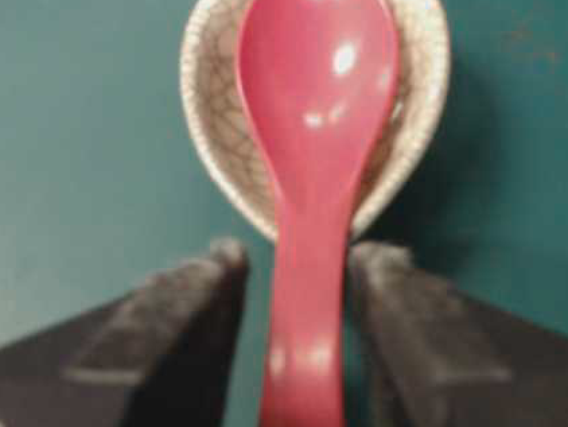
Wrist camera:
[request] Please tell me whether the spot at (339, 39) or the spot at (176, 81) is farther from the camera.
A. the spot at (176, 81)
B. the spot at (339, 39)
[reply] A
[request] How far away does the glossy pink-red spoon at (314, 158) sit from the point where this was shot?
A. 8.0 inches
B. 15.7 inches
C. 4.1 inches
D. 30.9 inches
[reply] A
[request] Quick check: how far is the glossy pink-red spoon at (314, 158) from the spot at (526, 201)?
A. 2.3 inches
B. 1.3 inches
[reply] A
